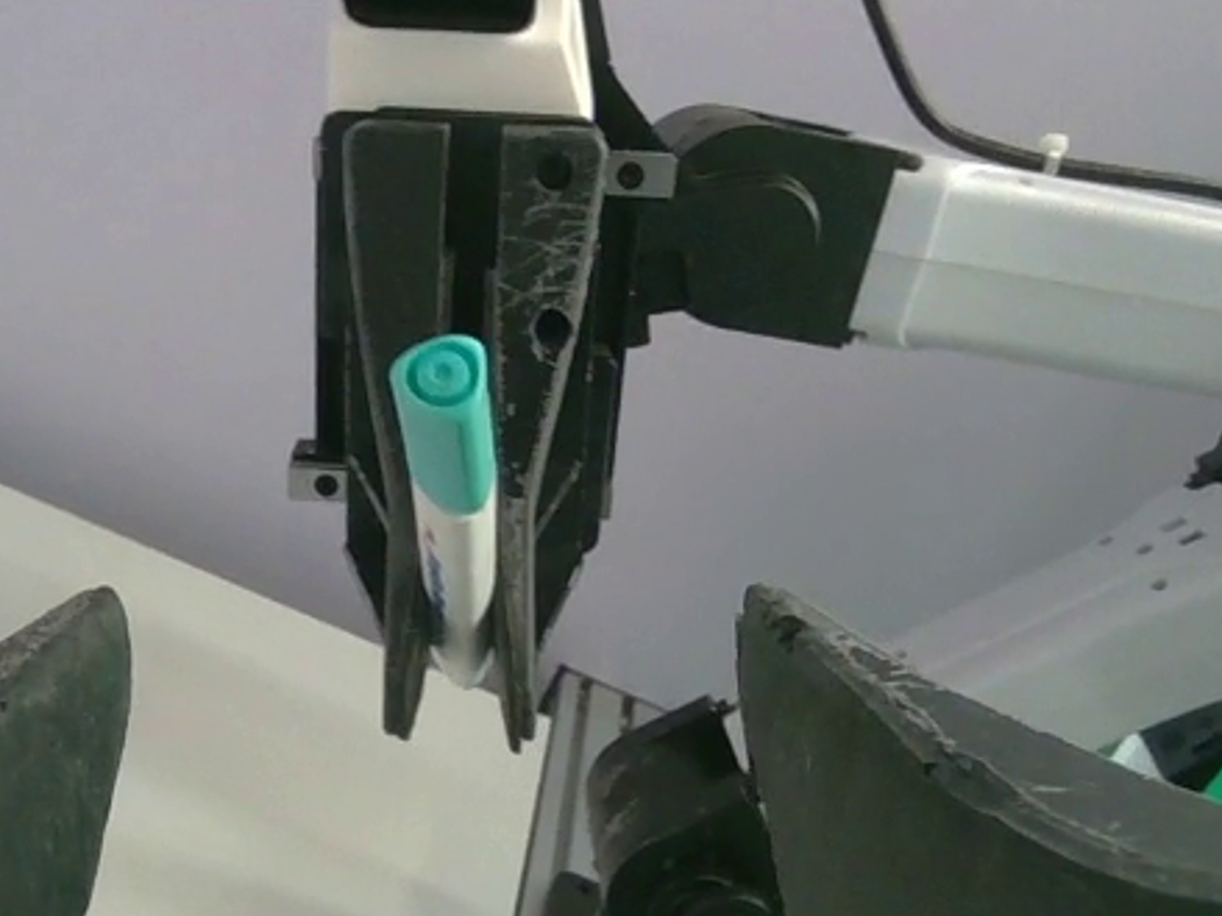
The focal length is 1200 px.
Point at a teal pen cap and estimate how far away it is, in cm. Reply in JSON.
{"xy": [443, 366], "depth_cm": 15.2}
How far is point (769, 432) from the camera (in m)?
0.720
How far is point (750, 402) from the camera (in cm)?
71.5
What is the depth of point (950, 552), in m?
0.725
